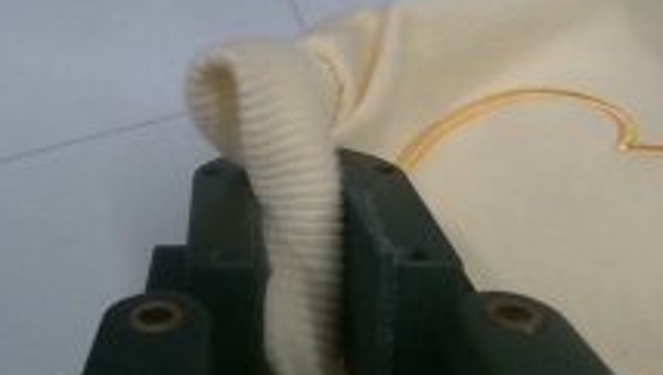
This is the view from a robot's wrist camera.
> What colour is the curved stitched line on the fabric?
The curved stitched line is golden yellow.
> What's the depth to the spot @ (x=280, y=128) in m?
0.093 m
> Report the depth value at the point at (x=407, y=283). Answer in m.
0.077 m
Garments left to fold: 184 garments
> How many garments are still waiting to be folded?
184 garments
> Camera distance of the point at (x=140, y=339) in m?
0.064 m
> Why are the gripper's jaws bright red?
They aren't red; they're dark, almost black.
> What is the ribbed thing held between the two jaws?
It is a ribbed knit band, like a cuff, on a cream-coloured piece of fabric.
